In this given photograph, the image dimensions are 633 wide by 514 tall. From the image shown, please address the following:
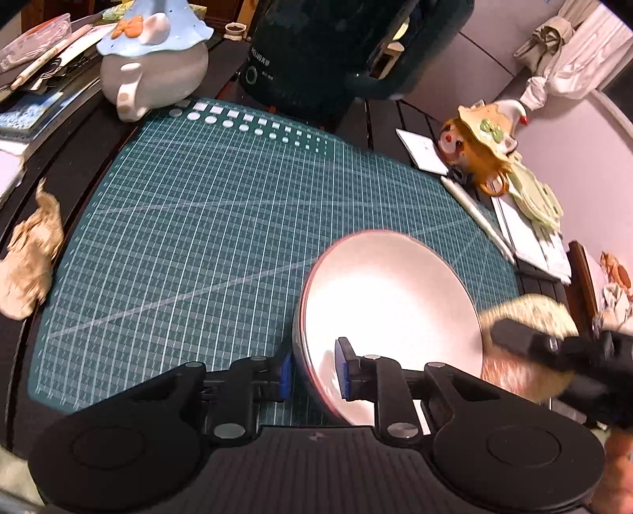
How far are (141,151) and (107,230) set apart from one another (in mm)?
81

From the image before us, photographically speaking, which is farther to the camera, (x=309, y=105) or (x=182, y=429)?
(x=309, y=105)

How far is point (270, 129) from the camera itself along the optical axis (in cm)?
26.4

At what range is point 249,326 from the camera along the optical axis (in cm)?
17.9

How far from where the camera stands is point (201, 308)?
17.1 centimetres

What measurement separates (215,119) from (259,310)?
0.632 feet

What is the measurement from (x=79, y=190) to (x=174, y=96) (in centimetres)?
12.2

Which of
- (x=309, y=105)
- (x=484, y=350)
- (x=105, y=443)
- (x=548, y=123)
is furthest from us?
(x=548, y=123)

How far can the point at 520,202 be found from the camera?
40.1 centimetres

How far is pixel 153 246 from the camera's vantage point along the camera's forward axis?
0.174 meters

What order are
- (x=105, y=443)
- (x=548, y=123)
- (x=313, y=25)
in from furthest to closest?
(x=548, y=123) > (x=313, y=25) > (x=105, y=443)

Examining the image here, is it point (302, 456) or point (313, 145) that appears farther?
point (313, 145)

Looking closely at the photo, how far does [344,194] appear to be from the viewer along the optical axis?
0.856ft

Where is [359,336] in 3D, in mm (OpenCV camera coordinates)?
(23, 35, 163)

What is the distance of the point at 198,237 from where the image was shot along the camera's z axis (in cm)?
18.9

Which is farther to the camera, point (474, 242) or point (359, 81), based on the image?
point (474, 242)

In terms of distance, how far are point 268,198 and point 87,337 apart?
0.168 metres

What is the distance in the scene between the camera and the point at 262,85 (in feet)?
0.876

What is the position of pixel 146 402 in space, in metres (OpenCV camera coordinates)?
(-0.047, 0.035, 0.066)

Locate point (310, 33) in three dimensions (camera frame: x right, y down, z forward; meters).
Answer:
(-0.007, -0.233, 0.211)

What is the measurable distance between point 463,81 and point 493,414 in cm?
187.3

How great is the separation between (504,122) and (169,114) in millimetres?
401

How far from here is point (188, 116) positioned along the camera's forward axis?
23.2 centimetres
